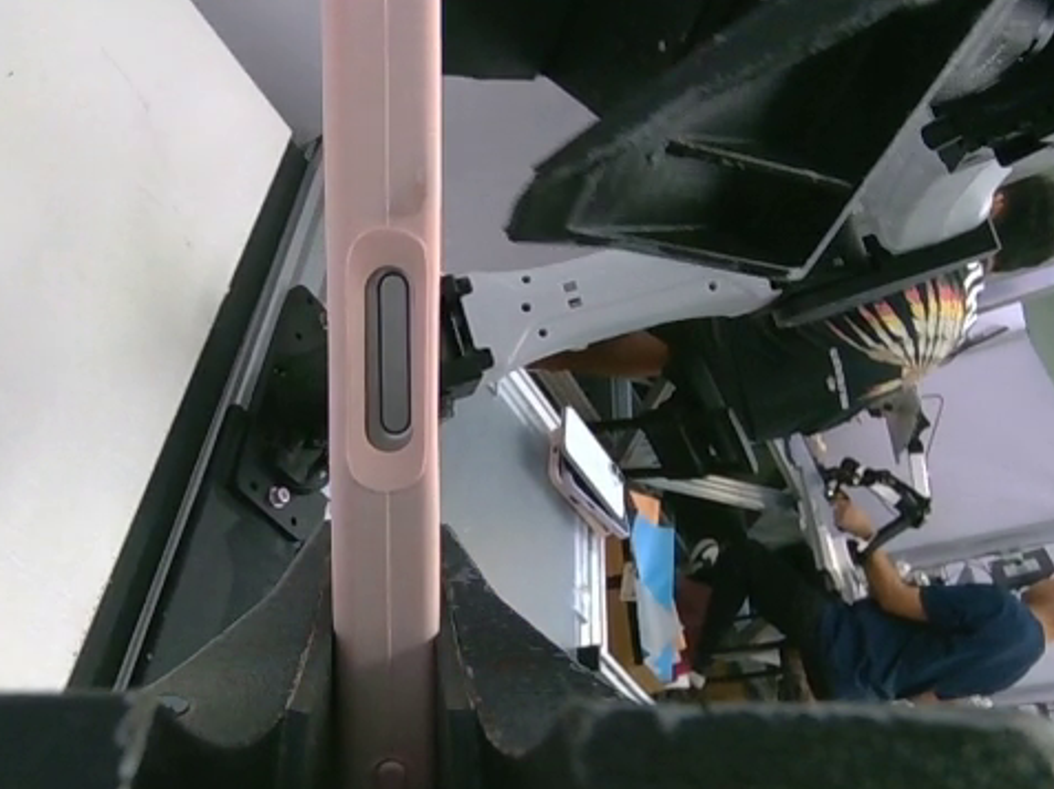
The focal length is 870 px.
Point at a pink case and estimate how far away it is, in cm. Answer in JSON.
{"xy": [387, 162], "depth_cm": 8.9}
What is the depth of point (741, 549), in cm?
342.8
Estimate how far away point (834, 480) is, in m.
3.439
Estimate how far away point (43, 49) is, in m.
0.508
